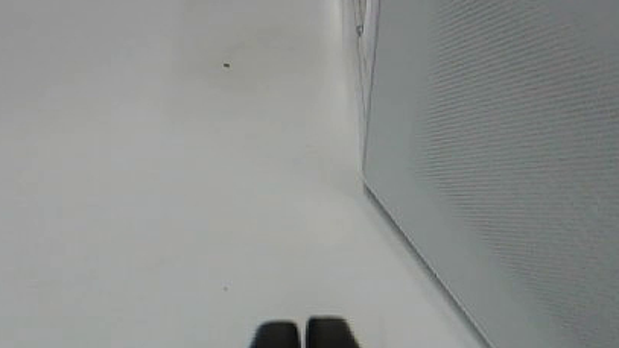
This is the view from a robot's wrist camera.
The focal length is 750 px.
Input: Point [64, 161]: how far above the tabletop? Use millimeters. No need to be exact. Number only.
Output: 0
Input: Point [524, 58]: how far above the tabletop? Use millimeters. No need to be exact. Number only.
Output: 175
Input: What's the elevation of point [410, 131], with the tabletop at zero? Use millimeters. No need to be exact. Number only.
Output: 85
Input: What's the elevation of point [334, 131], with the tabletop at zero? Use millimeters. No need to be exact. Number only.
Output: 0
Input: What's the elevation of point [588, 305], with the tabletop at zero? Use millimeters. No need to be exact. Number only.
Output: 97
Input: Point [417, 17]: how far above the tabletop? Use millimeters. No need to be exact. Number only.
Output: 152
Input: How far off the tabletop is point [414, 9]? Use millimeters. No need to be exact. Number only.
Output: 154
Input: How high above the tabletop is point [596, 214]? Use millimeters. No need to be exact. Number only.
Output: 140
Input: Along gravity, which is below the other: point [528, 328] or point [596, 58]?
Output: point [528, 328]
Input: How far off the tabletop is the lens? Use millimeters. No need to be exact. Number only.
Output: 359
